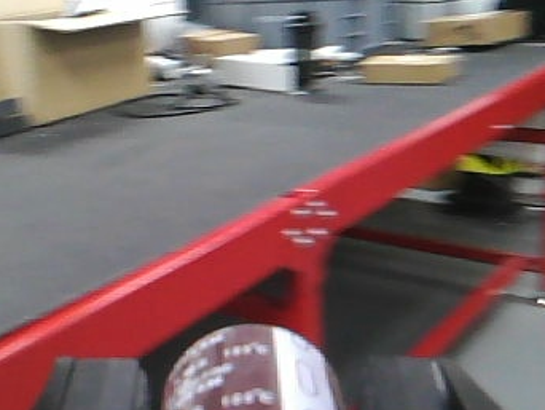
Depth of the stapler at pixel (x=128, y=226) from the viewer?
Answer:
not in the image
Are the camera and the red-edged table at pixel (x=139, y=291) less than 190 cm apart?
Answer:
yes
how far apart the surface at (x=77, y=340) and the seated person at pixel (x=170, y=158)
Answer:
no seated person visible
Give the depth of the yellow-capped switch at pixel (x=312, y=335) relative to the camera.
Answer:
yellow-capped switch not visible
